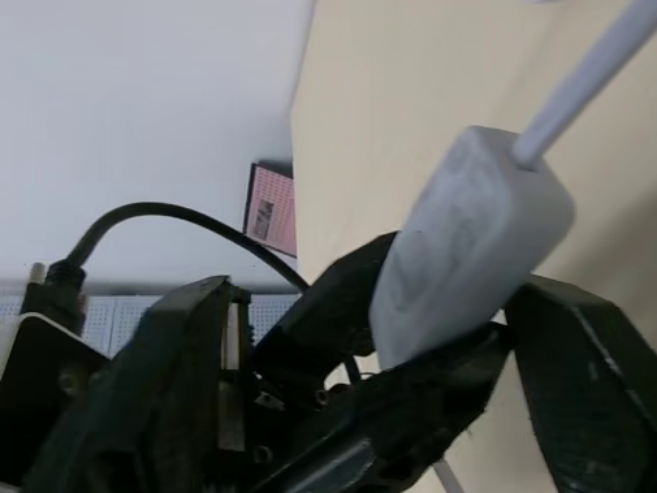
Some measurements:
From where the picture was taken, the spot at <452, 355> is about 3.4 in away.
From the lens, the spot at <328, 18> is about 21.7 in away.
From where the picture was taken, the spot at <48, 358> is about 4.6 in away.
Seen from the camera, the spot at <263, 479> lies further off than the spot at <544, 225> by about 1.4 in.
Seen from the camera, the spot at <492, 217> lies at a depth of 2.8 in.
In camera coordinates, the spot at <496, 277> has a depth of 3.1 in.
